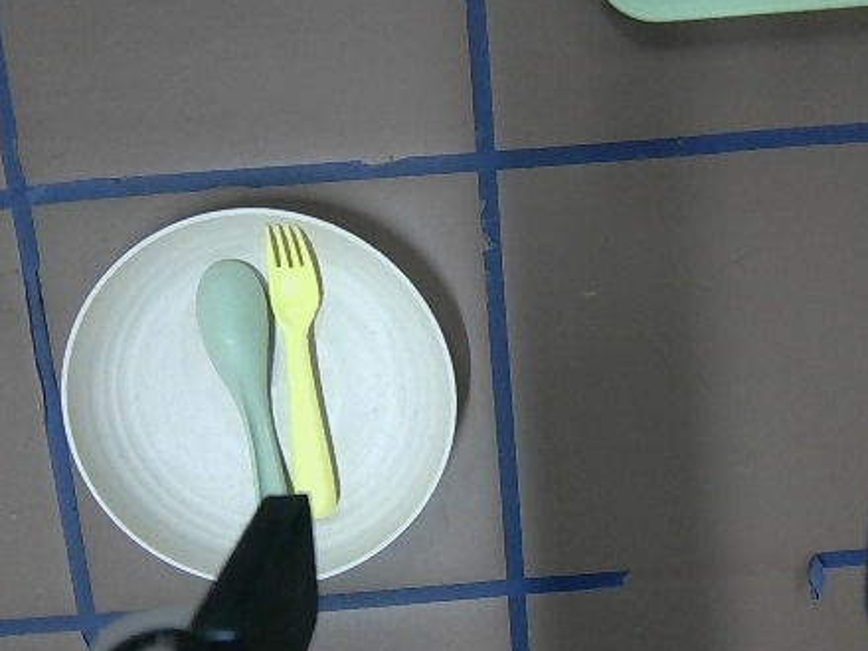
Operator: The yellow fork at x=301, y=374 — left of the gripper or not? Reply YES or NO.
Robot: YES
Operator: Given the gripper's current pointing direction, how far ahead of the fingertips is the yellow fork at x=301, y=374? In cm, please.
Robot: 32.3
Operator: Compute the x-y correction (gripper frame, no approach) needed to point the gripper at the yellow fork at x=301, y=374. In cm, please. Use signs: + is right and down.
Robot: (-13.6, 7.4)
